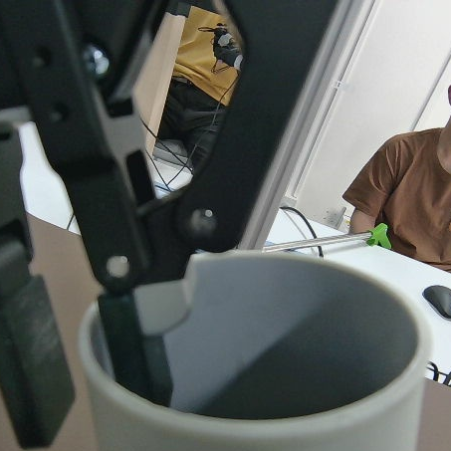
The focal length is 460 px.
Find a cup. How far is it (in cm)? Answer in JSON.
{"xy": [297, 353], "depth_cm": 14.9}
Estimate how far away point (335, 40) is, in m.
0.474
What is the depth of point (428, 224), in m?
1.538
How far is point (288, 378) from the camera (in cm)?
15.3
